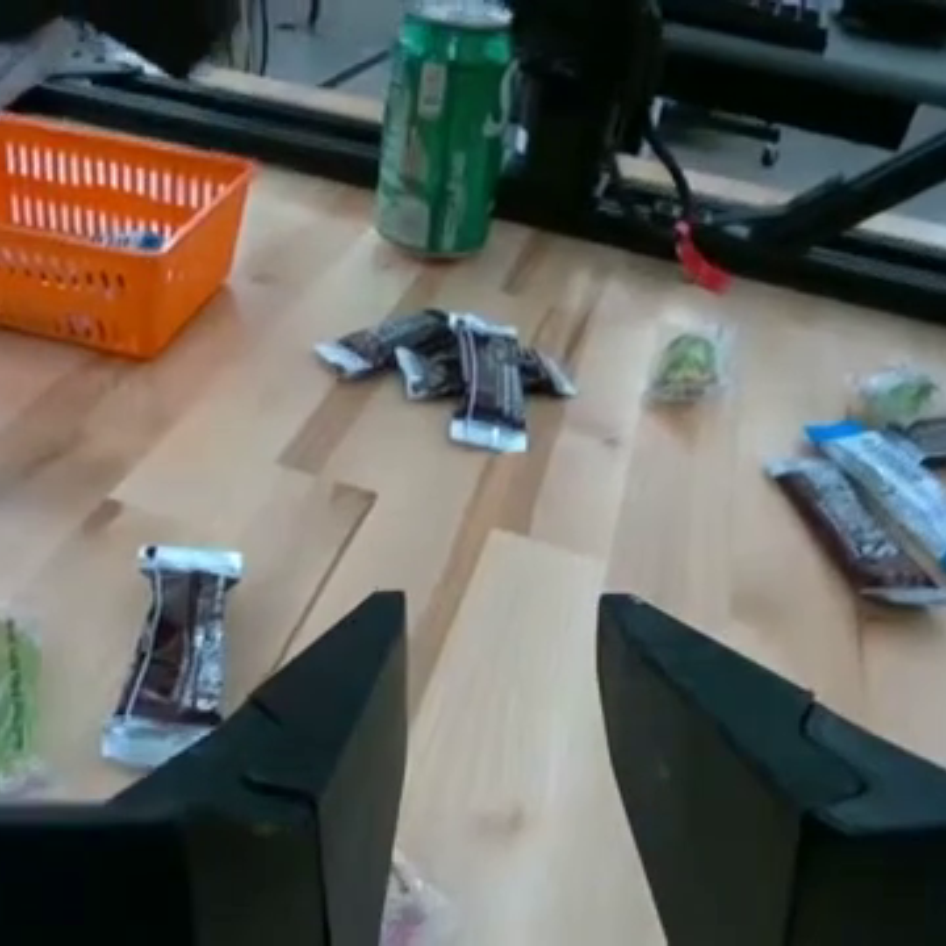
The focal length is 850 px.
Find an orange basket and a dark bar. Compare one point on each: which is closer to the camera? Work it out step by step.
Orange basket: at (30, 240), depth ~ 32.9 cm
Dark bar: at (180, 645), depth ~ 24.1 cm
Compare the depths: 24.1 < 32.9
Answer: dark bar
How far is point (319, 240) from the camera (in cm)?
48.0
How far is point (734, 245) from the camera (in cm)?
50.1
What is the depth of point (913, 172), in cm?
45.3
